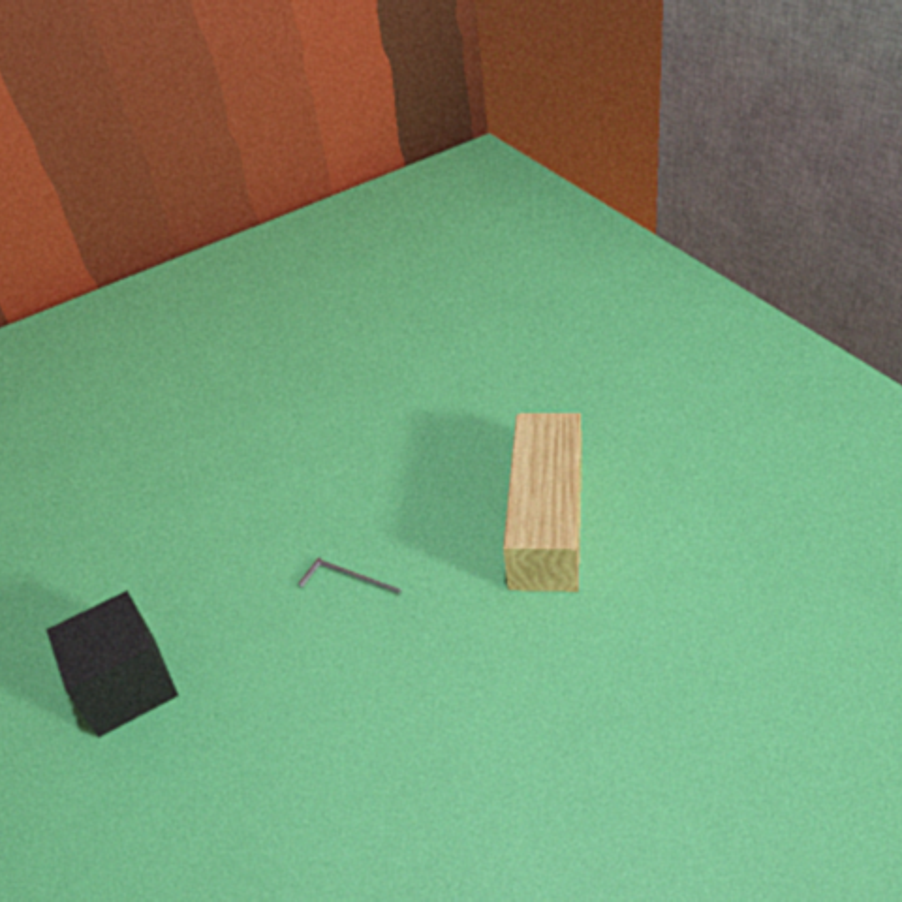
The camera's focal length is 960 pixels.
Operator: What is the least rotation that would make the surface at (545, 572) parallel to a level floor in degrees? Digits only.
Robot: 90
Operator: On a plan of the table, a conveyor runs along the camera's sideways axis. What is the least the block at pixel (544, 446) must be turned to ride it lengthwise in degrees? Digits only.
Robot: 83
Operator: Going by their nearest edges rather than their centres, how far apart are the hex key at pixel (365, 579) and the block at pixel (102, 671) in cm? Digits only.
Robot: 9.0
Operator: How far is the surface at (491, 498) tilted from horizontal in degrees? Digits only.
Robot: 0
